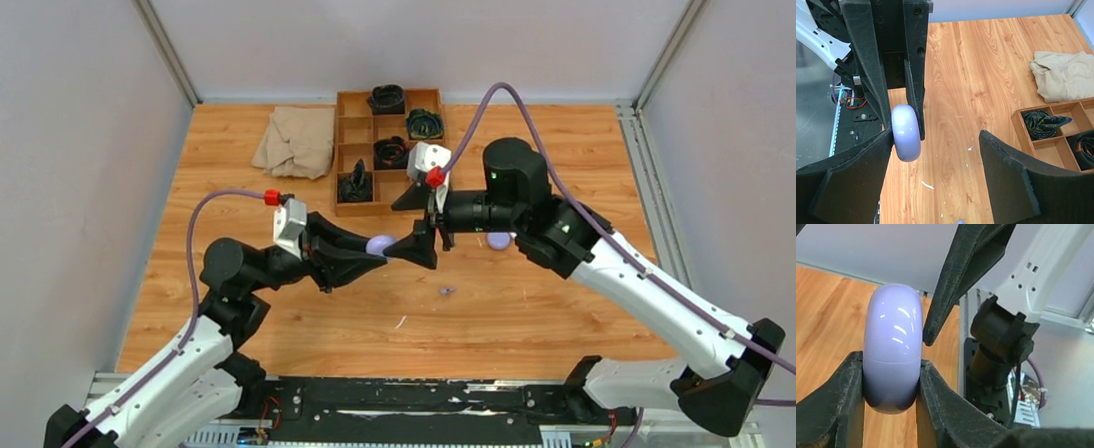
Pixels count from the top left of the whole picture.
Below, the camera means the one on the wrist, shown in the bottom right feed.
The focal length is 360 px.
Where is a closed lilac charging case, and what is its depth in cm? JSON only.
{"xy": [895, 336], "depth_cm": 11.9}
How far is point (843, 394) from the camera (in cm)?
9.9
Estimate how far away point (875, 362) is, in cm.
11.6
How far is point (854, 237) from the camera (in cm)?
83.4
